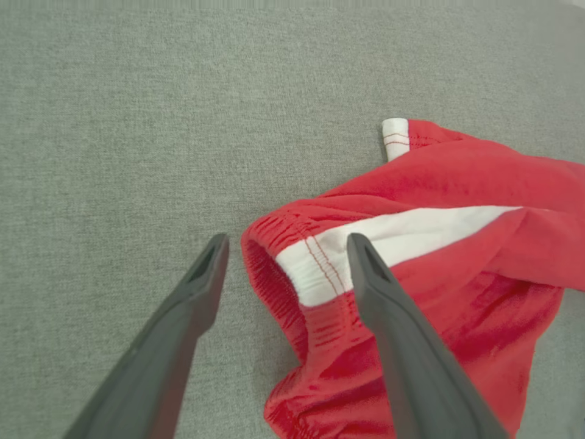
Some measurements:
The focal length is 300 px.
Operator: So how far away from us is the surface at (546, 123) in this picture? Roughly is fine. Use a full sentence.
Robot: Seen from the camera, the surface at (546, 123) lies at a depth of 25 cm.
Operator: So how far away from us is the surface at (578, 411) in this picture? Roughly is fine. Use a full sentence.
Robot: Seen from the camera, the surface at (578, 411) lies at a depth of 23 cm.
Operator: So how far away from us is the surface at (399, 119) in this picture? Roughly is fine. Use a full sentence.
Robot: Seen from the camera, the surface at (399, 119) lies at a depth of 18 cm.
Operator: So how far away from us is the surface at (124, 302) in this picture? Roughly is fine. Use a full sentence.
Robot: Seen from the camera, the surface at (124, 302) lies at a depth of 13 cm.
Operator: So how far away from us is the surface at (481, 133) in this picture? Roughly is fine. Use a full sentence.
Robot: Seen from the camera, the surface at (481, 133) lies at a depth of 22 cm.
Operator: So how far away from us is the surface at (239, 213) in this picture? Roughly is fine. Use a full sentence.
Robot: Seen from the camera, the surface at (239, 213) lies at a depth of 15 cm.
